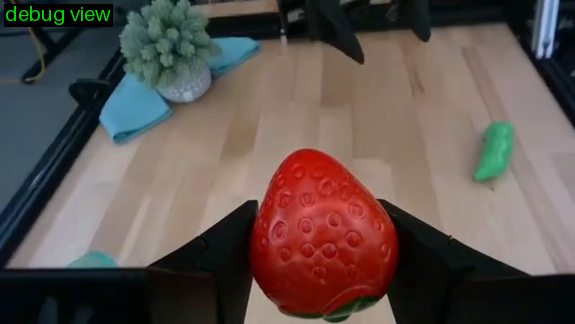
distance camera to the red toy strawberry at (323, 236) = 7.1 cm
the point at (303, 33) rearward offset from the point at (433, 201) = 24.0 cm
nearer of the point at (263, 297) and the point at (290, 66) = the point at (263, 297)
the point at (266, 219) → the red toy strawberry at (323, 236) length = 1.7 cm
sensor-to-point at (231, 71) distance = 54.3 cm
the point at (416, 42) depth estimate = 52.3 cm
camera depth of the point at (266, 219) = 8.0 cm
